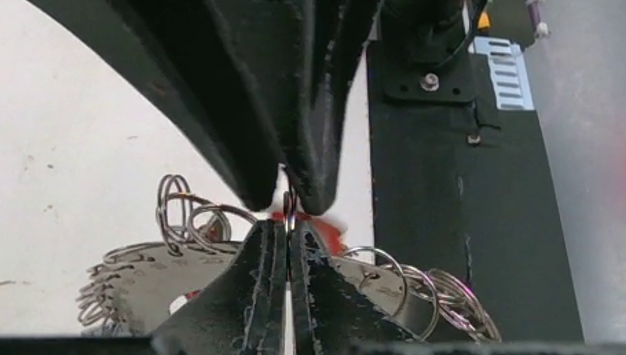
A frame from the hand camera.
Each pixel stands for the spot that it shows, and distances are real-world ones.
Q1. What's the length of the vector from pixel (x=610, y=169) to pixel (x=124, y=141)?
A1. 34.7 centimetres

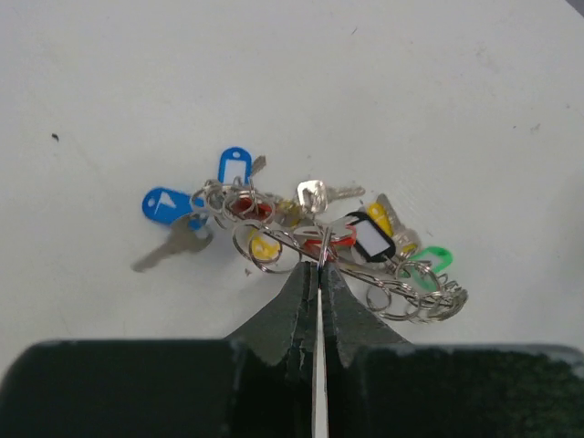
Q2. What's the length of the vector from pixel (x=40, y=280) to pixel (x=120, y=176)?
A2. 7.8 centimetres

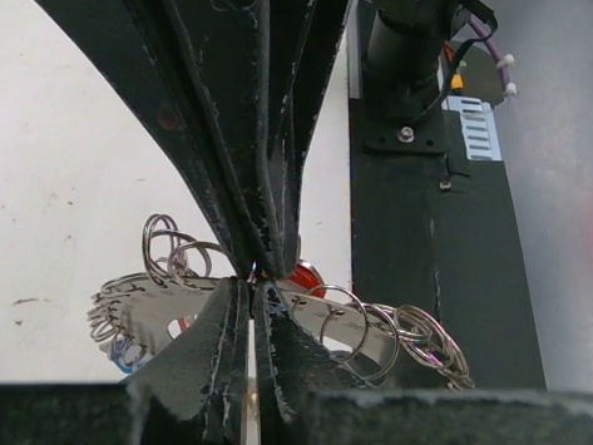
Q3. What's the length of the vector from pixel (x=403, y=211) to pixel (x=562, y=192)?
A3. 13.4 centimetres

